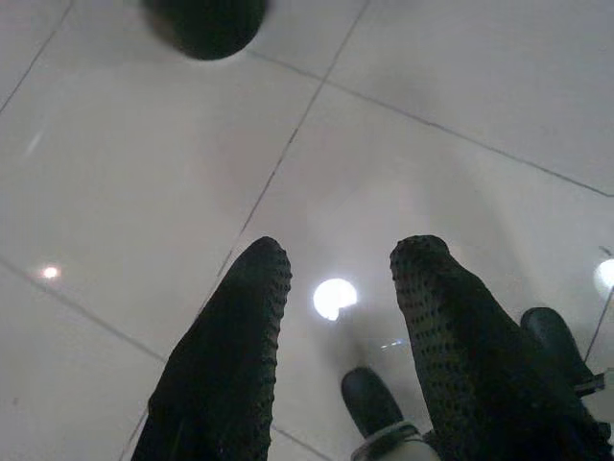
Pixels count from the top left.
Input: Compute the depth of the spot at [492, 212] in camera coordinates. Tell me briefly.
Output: Roughly 59.9 cm from the viewpoint.
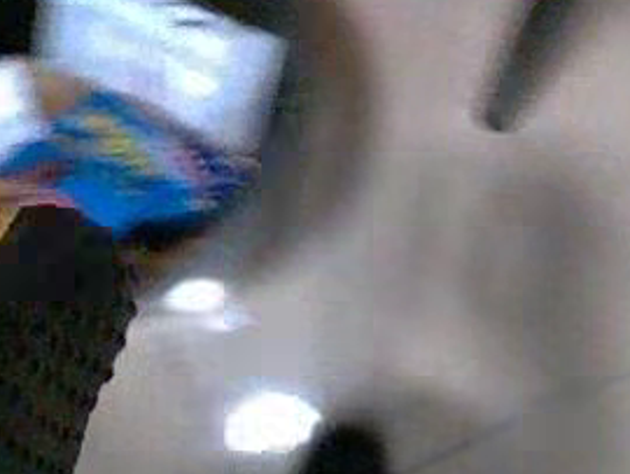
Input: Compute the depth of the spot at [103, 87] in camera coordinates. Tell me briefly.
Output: Roughly 51.2 cm from the viewpoint.
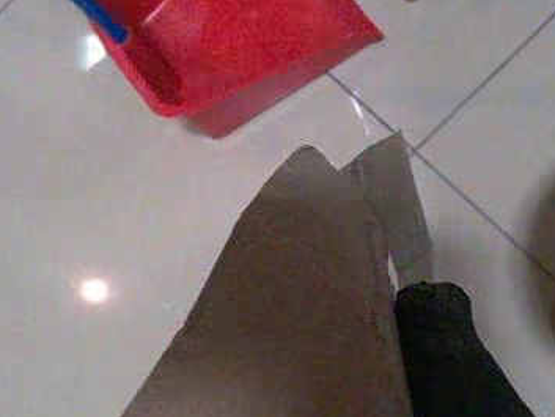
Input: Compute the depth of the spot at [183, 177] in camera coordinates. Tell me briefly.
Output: Roughly 71.9 cm from the viewpoint.
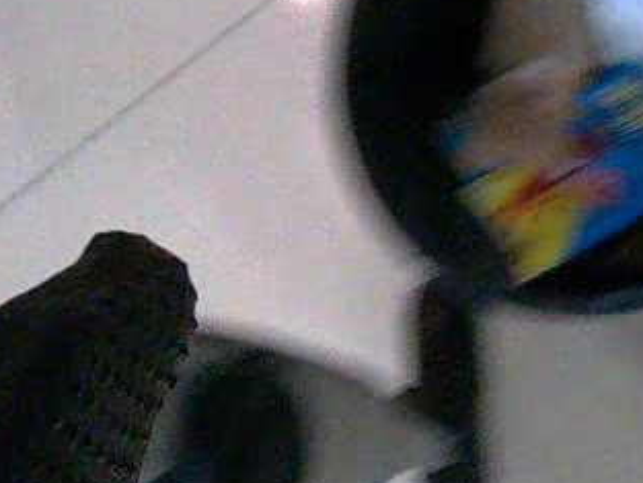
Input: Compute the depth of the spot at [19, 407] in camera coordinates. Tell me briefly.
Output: Roughly 7.2 cm from the viewpoint.
